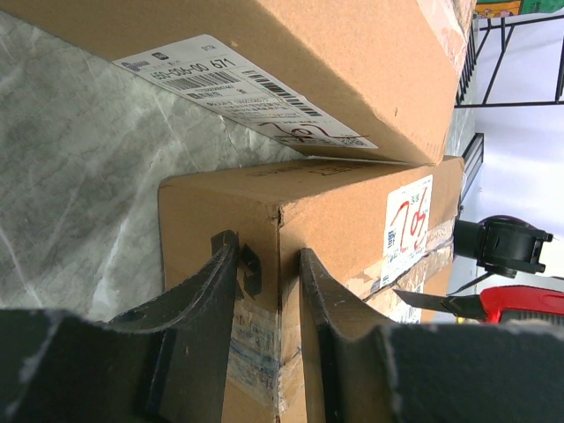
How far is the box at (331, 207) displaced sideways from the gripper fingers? Maybe 2.9 centimeters to the right.
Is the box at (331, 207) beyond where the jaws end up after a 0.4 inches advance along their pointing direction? Yes
